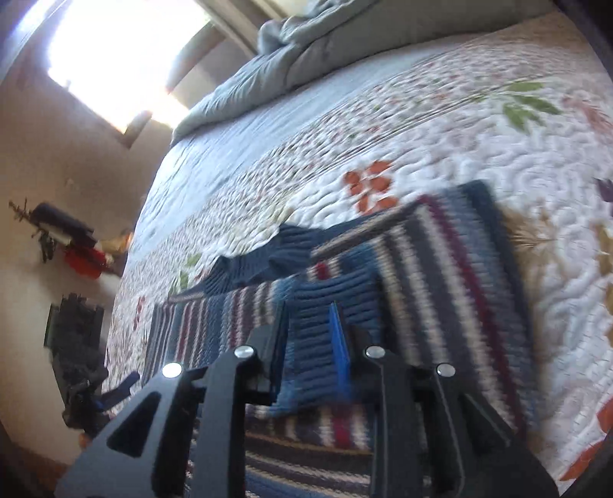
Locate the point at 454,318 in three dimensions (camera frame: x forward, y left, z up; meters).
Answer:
(0.124, -0.093, -0.042)

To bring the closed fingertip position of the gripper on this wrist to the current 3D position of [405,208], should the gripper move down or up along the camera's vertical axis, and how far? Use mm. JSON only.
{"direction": "up", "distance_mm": 73}

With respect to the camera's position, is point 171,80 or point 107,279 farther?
point 107,279

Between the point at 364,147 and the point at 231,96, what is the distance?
2.252ft

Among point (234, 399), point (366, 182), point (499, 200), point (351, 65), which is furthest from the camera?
point (351, 65)

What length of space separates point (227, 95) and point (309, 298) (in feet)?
2.820

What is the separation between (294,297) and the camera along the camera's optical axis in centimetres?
19.2

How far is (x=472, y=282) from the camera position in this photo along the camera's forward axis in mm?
126

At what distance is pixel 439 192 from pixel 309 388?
0.184 meters

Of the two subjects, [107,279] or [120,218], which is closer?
[107,279]

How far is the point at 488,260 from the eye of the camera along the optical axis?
4.90 inches

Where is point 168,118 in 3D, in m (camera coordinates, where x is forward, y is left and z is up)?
(1.480, 1.188, 1.124)

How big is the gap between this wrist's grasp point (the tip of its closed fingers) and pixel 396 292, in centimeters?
6.7

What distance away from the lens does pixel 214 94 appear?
823 mm

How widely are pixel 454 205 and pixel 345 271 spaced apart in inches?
4.12

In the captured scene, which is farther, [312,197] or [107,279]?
[107,279]

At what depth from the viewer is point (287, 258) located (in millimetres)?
241

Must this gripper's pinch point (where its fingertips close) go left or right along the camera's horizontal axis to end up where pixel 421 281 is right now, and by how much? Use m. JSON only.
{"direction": "right", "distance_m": 0.077}

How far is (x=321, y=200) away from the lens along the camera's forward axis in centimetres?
26.5

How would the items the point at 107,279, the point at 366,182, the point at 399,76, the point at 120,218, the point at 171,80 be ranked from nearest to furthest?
1. the point at 366,182
2. the point at 399,76
3. the point at 171,80
4. the point at 107,279
5. the point at 120,218

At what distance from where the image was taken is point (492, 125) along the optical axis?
15.8 cm

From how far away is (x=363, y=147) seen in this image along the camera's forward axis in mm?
262

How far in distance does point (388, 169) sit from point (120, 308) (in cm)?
91.0

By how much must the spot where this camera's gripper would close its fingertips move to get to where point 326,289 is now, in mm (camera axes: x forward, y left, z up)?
(53, -12, 7)

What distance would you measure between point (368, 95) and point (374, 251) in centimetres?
28.3

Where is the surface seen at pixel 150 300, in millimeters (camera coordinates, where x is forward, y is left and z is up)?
(472, 390, -120)

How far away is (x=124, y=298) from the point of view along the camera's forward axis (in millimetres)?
630
